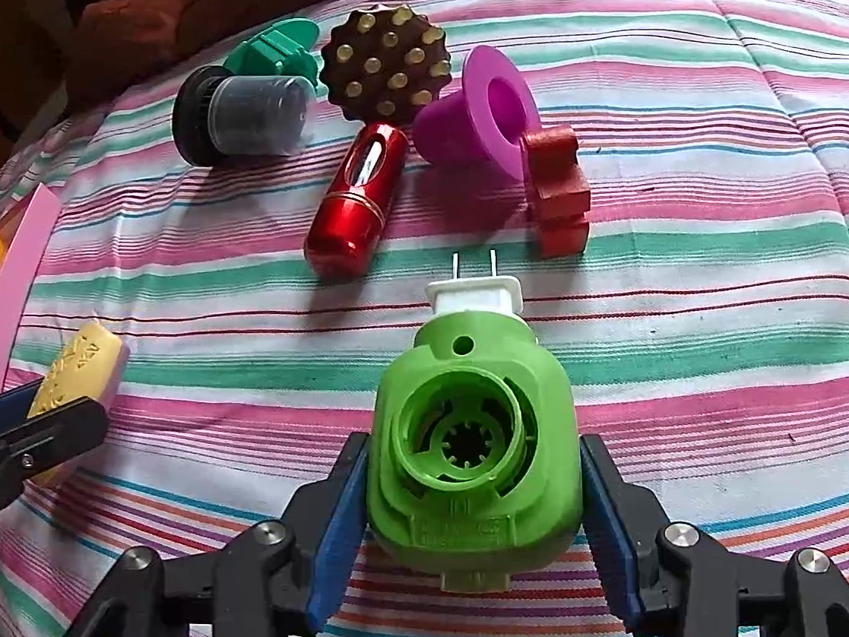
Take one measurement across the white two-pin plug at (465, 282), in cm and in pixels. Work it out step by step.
Real span ≈ 2.4 cm
Edge pixels: (433, 282), (519, 282)
Span in pixels = 519 − 433 = 86 px
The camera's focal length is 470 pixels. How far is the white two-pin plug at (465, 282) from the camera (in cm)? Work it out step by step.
Distance = focal length × real span / span in pixels = 470 × 2.4 / 86 = 13.1 cm
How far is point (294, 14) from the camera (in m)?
0.319
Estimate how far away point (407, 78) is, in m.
0.193
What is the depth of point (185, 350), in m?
0.169
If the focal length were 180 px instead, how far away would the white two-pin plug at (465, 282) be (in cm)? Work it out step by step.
Distance = focal length × real span / span in pixels = 180 × 2.4 / 86 = 5.0 cm
